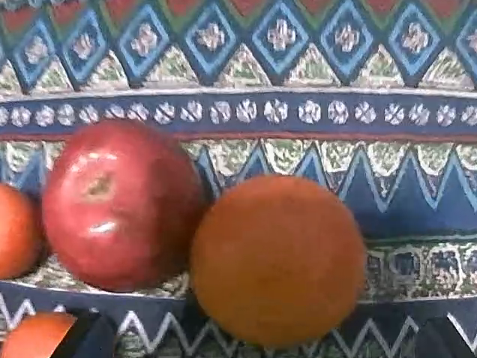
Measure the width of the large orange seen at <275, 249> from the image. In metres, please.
0.063 metres
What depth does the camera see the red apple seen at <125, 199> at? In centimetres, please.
16.1 centimetres
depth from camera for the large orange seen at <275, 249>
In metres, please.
0.156 metres
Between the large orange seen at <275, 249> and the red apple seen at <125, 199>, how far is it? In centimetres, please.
5.6 centimetres
